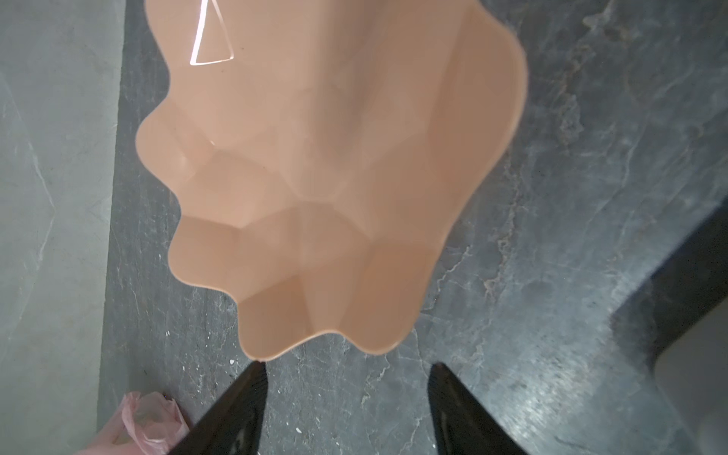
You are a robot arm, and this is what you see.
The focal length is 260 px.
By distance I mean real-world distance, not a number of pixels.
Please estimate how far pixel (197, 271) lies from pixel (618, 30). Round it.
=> ~27 cm
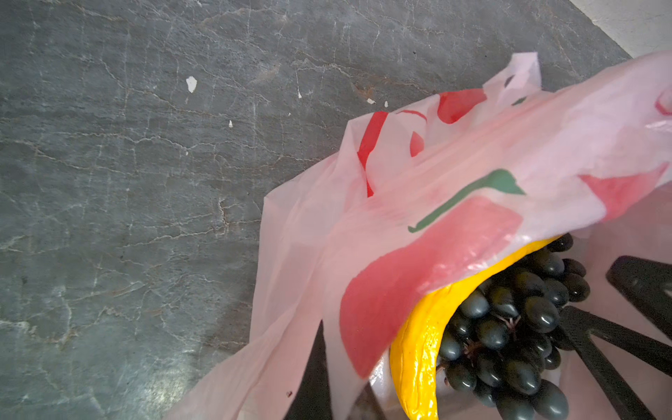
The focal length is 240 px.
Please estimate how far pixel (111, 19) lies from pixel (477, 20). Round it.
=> ~31 cm
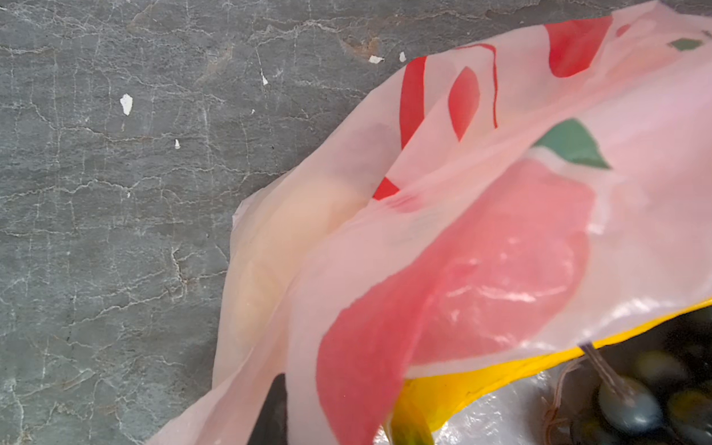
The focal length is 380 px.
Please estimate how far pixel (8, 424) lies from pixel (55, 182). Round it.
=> ~10 cm
